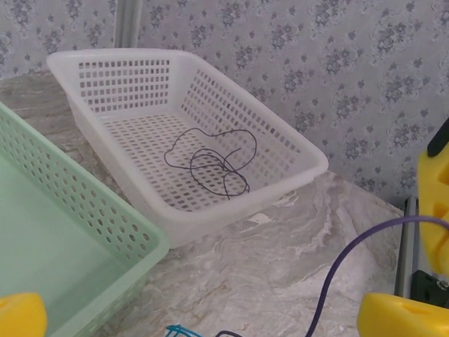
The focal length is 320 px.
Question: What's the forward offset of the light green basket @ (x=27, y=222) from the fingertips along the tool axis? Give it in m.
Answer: About 0.232 metres.

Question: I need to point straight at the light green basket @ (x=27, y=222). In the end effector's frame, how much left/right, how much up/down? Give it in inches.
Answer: Left: 7.6 inches; down: 4.3 inches.

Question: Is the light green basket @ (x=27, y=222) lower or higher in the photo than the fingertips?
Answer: Higher.

